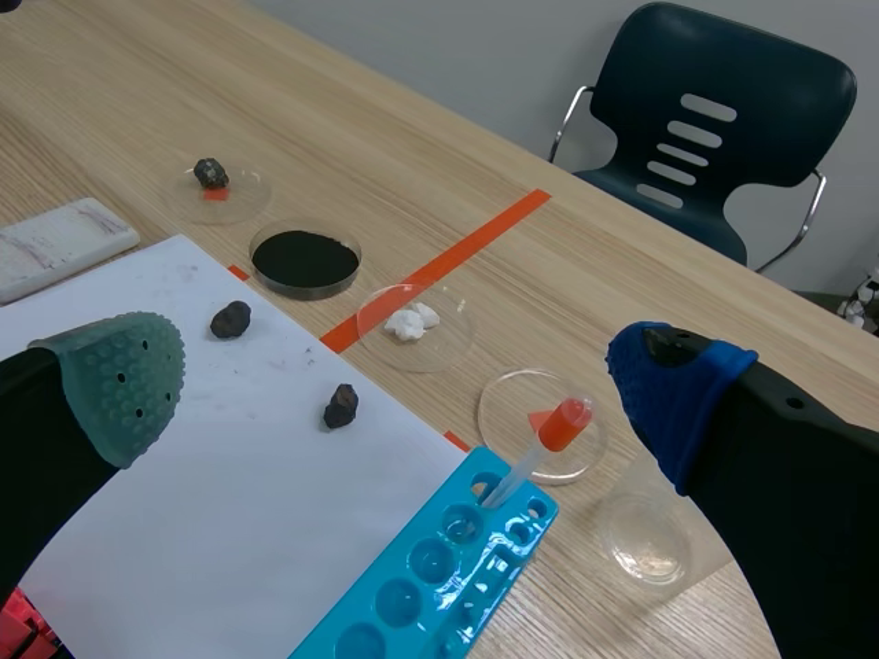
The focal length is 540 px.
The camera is 12.2 in above the table.
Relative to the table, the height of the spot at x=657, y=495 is 3.0 in.
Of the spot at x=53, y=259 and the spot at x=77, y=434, the spot at x=53, y=259 is lower.
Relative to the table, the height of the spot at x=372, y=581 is 3.0 in.
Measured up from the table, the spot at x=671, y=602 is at 0.0 in.
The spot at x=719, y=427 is 9.7 in above the table.
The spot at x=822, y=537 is 10.0 in above the table.
